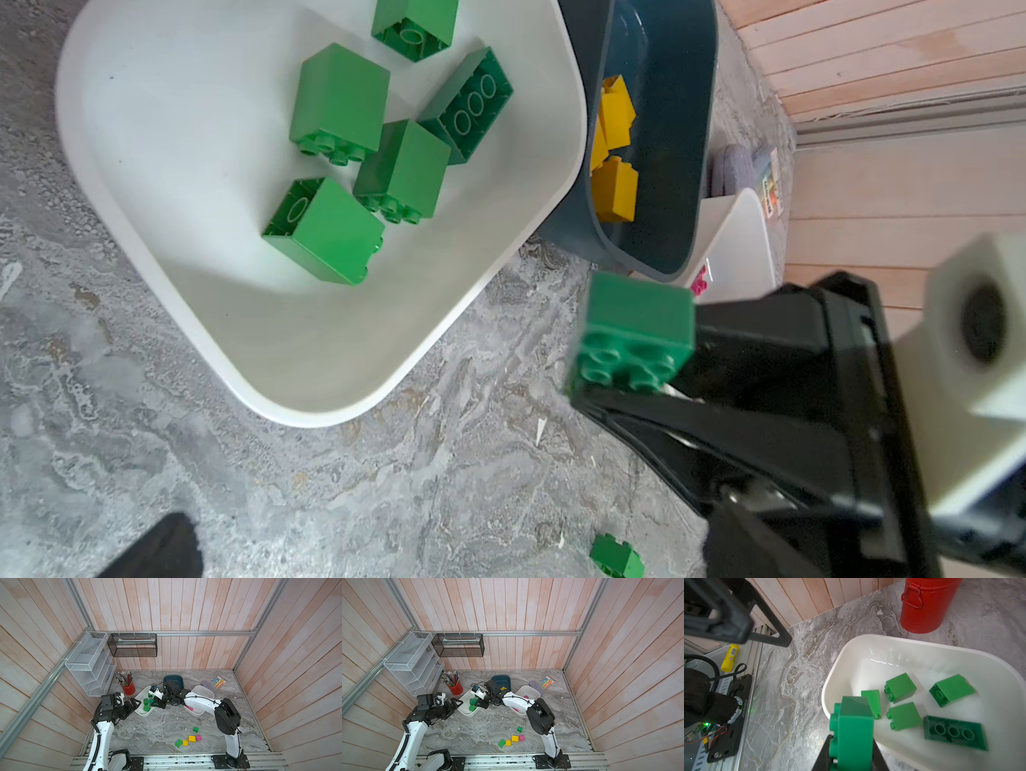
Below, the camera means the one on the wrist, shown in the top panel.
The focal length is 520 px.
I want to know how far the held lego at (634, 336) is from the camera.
around 15.6 centimeters

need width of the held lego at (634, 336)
around 3.2 centimeters

